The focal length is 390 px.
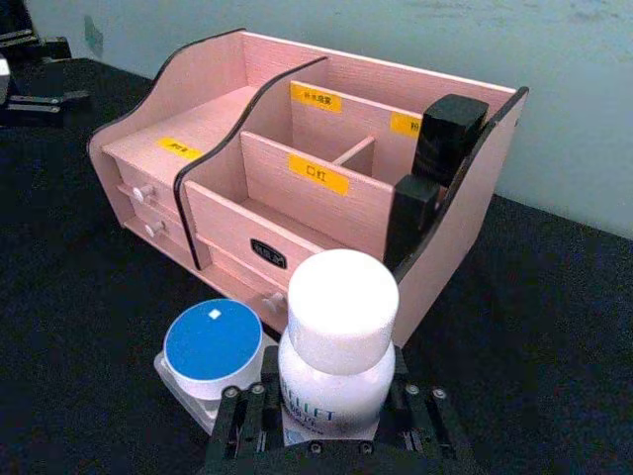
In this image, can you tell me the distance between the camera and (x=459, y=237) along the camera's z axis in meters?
0.275

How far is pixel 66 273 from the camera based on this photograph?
323 mm

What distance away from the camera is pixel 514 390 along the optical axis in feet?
0.807

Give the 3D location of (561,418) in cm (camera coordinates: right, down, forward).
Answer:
(14.9, 10.9, 23.3)

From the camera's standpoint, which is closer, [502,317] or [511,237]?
[502,317]

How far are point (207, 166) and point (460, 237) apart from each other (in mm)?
187

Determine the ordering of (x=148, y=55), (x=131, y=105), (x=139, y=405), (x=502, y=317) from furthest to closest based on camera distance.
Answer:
(x=148, y=55)
(x=131, y=105)
(x=502, y=317)
(x=139, y=405)

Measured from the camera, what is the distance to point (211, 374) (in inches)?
7.77

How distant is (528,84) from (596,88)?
51 mm

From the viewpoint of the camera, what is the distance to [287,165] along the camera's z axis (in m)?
0.276

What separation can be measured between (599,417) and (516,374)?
1.90 inches

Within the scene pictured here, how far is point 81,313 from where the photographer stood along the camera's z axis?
29.3 cm

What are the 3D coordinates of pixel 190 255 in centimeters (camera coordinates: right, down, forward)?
(-10.6, 1.5, 33.3)

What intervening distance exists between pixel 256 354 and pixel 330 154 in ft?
0.604

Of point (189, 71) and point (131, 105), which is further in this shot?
point (131, 105)

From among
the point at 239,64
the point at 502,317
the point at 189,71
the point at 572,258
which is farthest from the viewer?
the point at 239,64

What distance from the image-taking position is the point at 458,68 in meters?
0.371

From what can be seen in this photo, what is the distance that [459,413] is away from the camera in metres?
0.236

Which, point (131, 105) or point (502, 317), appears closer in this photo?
point (502, 317)

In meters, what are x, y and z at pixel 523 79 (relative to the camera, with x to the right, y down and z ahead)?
(0.187, -0.141, 0.344)

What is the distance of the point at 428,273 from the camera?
0.239 metres

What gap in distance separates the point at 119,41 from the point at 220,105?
1.451ft

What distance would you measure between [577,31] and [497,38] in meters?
0.059
